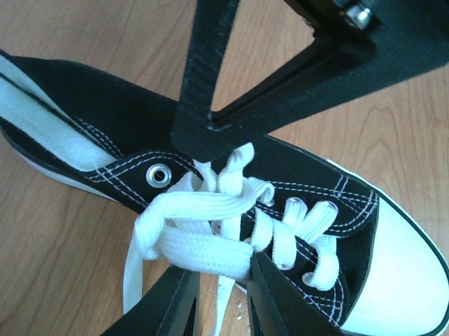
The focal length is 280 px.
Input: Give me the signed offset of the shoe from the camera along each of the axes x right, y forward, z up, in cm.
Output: (-6.4, 13.3, 2.0)
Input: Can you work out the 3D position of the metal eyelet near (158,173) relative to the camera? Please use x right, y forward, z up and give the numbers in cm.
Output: (-2.6, 11.4, -0.2)
